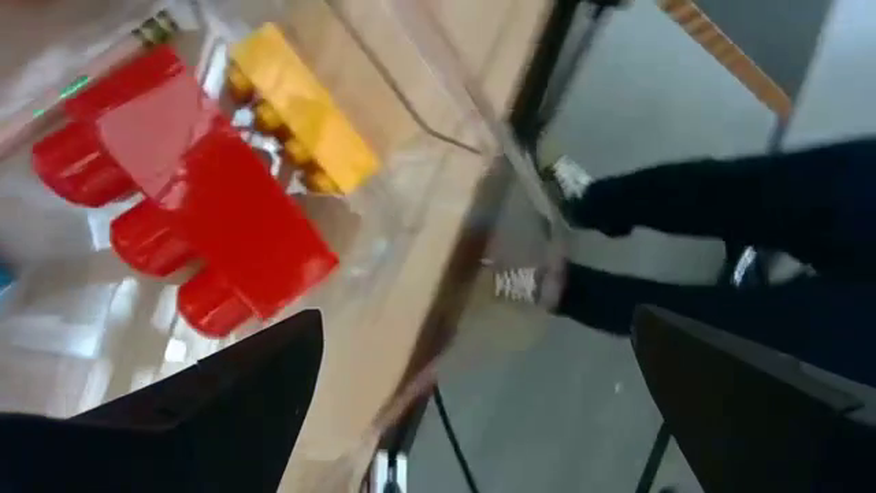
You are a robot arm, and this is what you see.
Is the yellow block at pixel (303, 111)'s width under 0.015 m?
No.

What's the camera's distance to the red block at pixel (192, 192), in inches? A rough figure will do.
6 in.

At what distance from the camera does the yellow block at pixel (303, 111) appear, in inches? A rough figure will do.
7 in.

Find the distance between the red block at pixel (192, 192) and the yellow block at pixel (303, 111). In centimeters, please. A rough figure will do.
5 cm.

